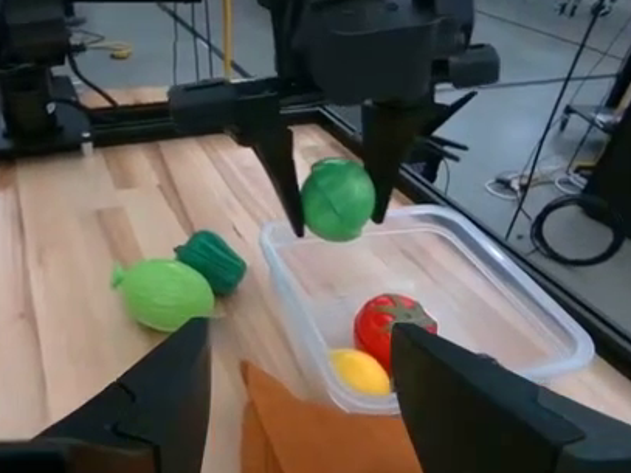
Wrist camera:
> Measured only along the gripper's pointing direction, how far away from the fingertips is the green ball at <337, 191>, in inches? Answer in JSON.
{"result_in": 7.7}
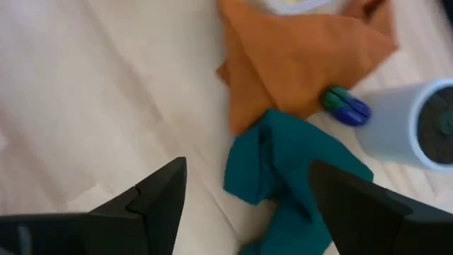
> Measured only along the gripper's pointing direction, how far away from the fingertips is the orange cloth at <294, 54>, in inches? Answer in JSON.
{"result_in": 5.2}
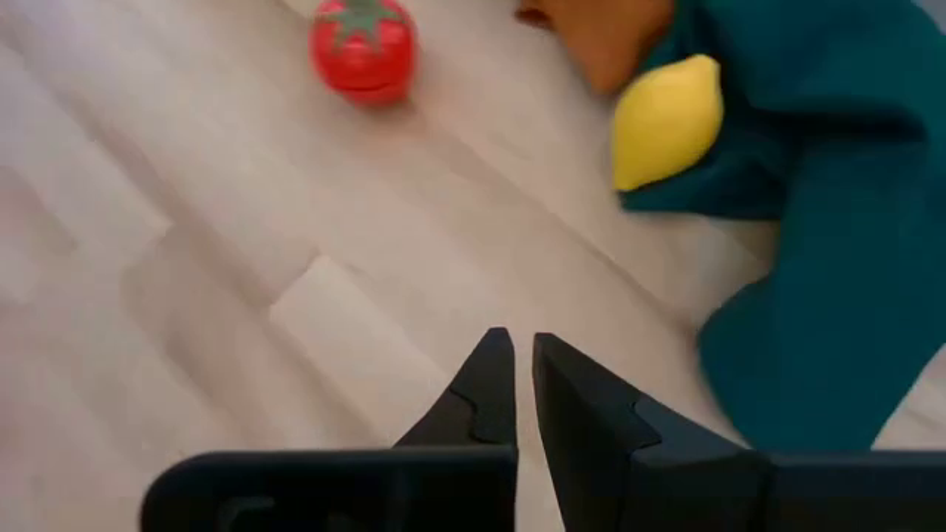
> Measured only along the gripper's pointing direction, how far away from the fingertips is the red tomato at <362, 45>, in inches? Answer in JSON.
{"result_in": 5.9}
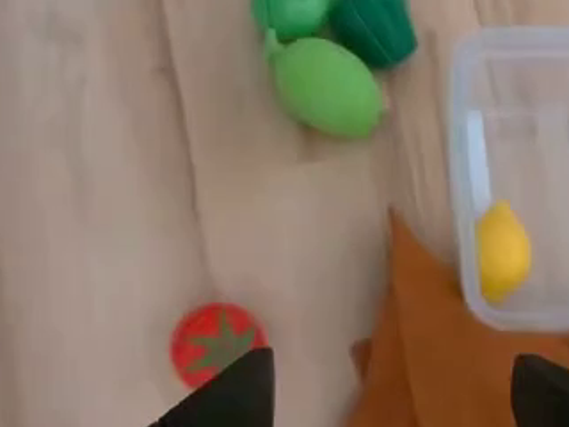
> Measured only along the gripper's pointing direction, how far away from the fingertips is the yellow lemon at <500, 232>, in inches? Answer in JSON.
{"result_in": 9.3}
